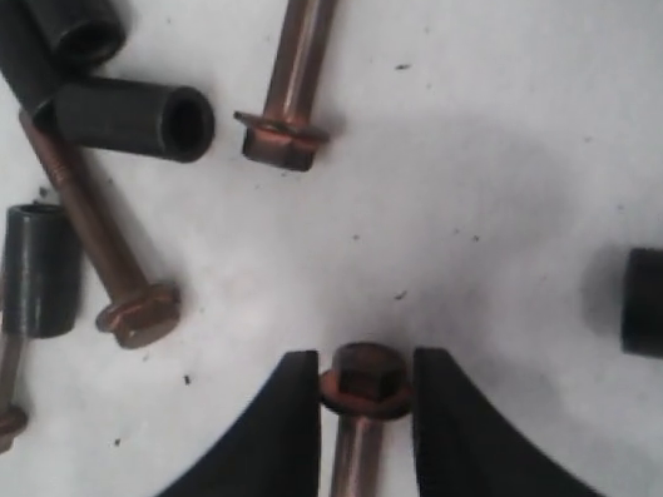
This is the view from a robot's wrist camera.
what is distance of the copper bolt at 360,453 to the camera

13.2 centimetres

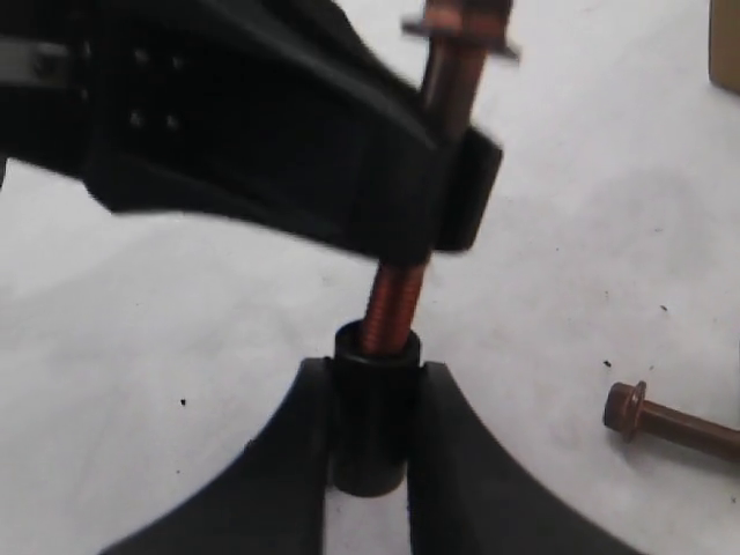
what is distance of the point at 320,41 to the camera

9.1 centimetres

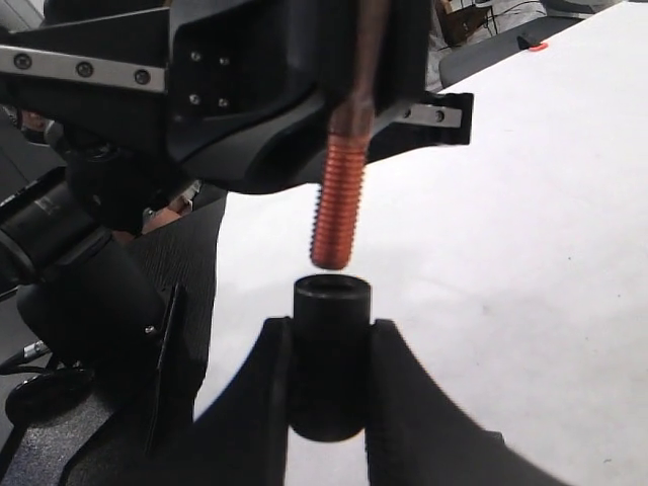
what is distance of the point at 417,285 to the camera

36.2 centimetres

